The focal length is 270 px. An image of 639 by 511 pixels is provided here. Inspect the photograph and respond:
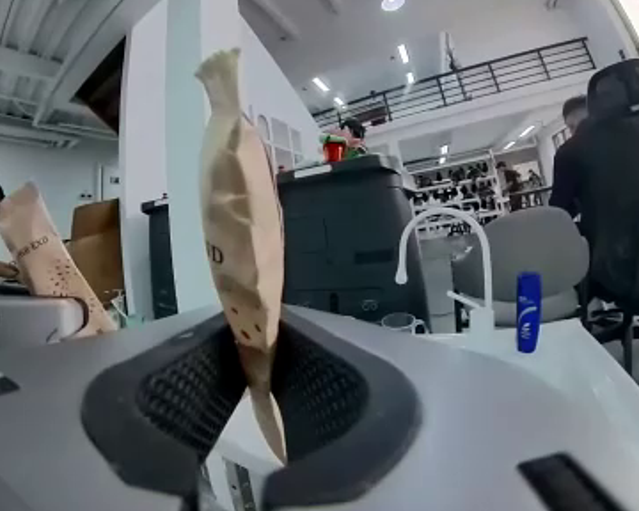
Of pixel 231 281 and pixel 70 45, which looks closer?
pixel 231 281

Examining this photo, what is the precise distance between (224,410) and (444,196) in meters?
6.60

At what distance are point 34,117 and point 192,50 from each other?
3353mm

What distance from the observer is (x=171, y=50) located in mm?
699

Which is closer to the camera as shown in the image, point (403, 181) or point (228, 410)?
point (228, 410)

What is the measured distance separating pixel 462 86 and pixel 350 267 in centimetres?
616.1

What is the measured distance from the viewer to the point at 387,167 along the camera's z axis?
33.27 inches

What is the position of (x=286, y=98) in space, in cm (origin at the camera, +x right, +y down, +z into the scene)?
(-36.2, -194.9, 295.1)

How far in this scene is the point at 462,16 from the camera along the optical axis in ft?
13.78

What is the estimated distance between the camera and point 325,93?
6260 mm

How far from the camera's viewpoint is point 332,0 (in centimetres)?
421.6

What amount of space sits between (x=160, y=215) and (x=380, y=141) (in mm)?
5643

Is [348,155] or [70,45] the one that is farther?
[70,45]

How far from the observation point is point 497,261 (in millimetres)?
787

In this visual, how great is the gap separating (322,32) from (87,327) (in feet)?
23.98

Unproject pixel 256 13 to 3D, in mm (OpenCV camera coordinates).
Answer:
(-1166, -5119, 4084)

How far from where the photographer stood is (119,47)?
1.39m

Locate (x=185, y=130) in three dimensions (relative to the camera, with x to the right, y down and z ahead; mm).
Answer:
(-429, -389, 722)

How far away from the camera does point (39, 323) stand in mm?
119

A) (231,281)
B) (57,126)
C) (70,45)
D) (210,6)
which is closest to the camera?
(231,281)

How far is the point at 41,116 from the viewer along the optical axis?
184.8 centimetres

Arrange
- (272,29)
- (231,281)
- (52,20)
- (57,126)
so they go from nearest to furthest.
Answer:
(231,281)
(52,20)
(57,126)
(272,29)

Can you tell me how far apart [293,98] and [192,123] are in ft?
10.12
